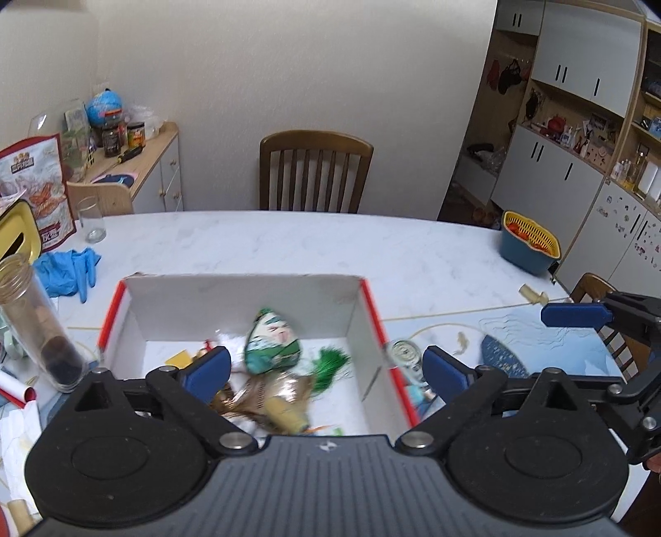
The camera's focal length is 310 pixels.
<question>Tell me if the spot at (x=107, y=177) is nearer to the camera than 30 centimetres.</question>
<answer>No.</answer>
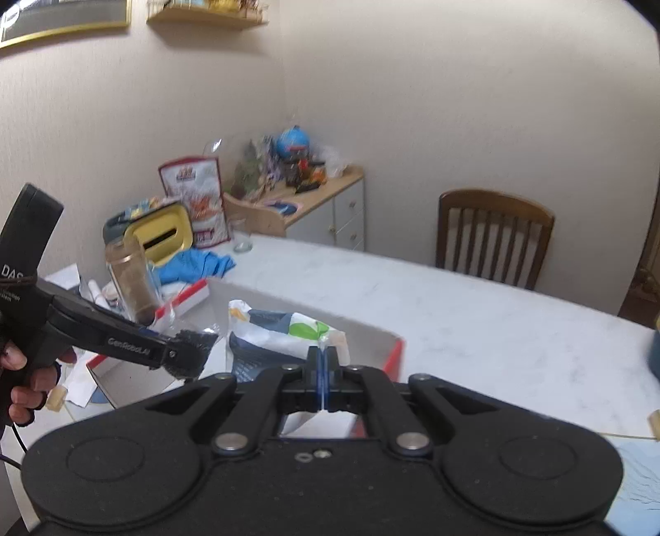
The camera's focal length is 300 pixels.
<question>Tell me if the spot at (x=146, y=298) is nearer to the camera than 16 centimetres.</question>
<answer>No.</answer>
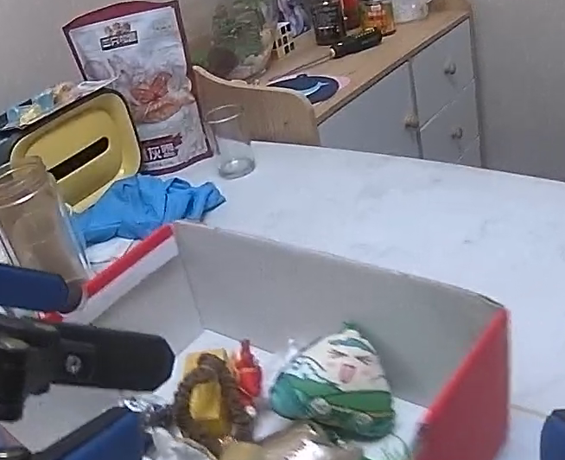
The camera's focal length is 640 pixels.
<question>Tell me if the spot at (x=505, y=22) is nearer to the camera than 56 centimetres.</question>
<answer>No.</answer>
